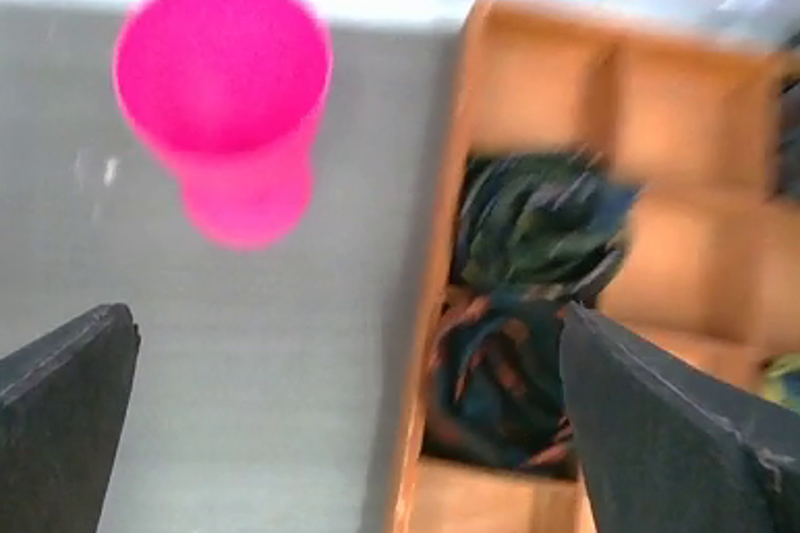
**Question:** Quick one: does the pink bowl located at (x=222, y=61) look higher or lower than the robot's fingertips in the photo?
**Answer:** higher

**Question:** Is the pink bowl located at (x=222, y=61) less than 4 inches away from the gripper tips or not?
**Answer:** nope

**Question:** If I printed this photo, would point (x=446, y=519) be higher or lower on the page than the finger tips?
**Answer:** lower

